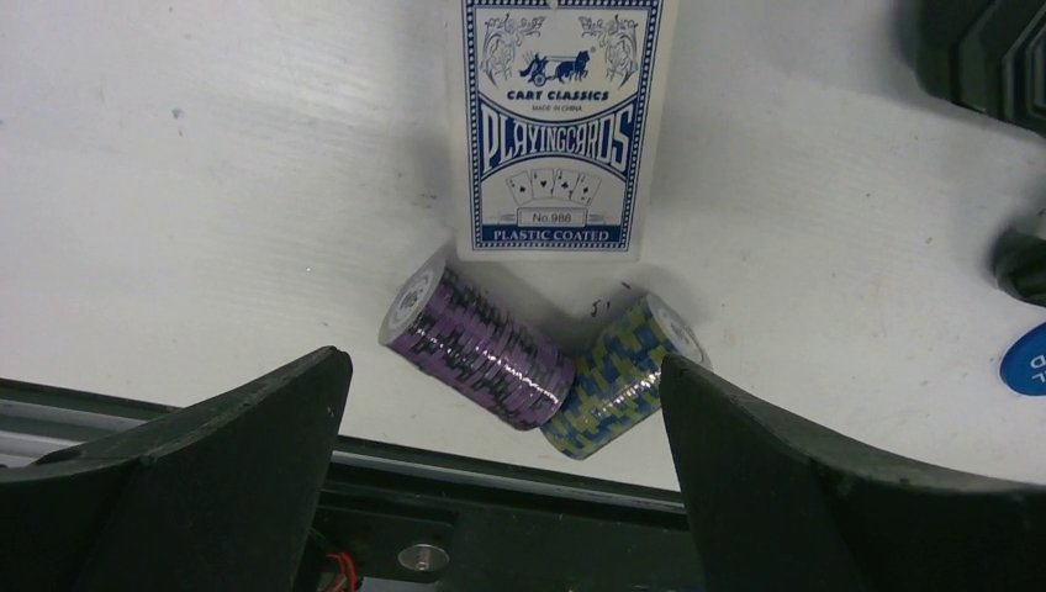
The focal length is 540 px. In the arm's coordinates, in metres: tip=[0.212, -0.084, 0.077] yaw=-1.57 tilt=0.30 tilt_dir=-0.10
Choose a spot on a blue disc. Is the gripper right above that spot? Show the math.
Blue disc: pixel (1021, 370)
Where the gripper would land: (502, 269)
Gap right in the picture: about 0.240 m
Gap up in the picture: about -0.065 m
Picture right, in the arm's axes = (cos(yaw), sin(yaw)) = (cos(-1.57), sin(-1.57)) = (0.001, -1.000)
Picture up, in the arm's axes = (-sin(yaw), cos(yaw)) = (1.000, 0.001)
Move = gap right * picture right + gap up * picture up = 0.240 * (0.001, -1.000) + (-0.065) * (1.000, 0.001) = (-0.065, -0.240) m
Goal = tip + move = (0.212, -0.084) + (-0.065, -0.240) = (0.147, -0.324) m
Length of the move = sqrt((-0.065)^2 + (-0.240)^2) = 0.249 m
Lined up (within 0.02 m)? 0.249 >= 0.02, so no
